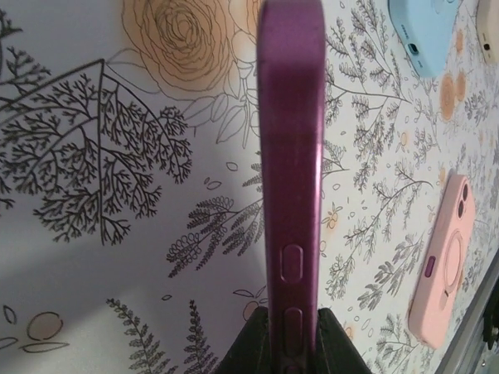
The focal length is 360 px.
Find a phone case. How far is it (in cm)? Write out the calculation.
Pixel: (443, 265)
Opposite edges: (422, 341), (468, 183)
Size in pixels = √((468 − 422)² + (341 − 183)²) = 165 px
Real size ≈ 14.9 cm
Distance from the camera = focal length × real size / size in pixels = 360 × 14.9 / 165 = 32.5 cm
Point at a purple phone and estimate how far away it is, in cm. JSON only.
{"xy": [292, 18], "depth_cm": 4.9}
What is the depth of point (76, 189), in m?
0.090
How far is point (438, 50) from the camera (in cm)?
24.3
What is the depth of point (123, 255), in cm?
10.1
